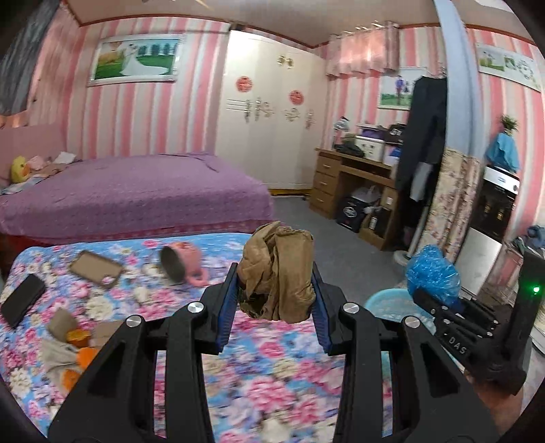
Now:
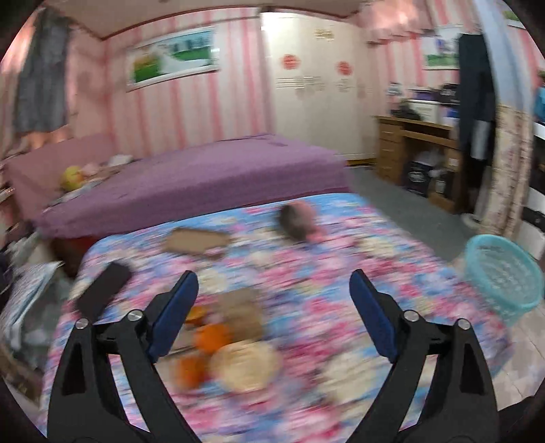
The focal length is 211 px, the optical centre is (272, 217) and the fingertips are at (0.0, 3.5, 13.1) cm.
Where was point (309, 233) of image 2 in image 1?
[190, 276]
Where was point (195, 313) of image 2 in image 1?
[80, 335]
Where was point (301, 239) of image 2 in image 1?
[180, 280]
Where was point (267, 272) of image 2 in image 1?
[142, 309]
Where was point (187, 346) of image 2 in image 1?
[69, 362]
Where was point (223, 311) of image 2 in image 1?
[97, 338]
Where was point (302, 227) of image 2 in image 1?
[183, 269]
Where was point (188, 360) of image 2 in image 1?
[68, 372]
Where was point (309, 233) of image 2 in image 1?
[191, 276]
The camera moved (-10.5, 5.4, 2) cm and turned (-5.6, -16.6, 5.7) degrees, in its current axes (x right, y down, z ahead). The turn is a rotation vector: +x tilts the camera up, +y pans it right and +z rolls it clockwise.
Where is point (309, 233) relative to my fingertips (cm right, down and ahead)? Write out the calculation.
Match in image 1: (190, 276)
Lens distortion: too large to triangulate
Estimated depth ≈ 37.8 cm
Right of the camera ≈ 6.7 cm
Down from the camera ≈ 3.0 cm
Offset = (right, down, depth) - fingertips = (6.7, 3.0, 37.8) - (0.0, 3.5, 13.1) = (6.7, -0.5, 24.7) cm
Is that point where the fingertips would close? no
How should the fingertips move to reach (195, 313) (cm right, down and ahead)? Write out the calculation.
Match in image 1: (80, 335)
Lens distortion: too large to triangulate
Estimated depth ≈ 23.5 cm
Right of the camera ≈ -9.8 cm
Down from the camera ≈ 12.3 cm
Offset = (right, down, depth) - fingertips = (-9.8, 12.3, 23.5) - (0.0, 3.5, 13.1) = (-9.8, 8.8, 10.4) cm
Is that point where the fingertips would close? no
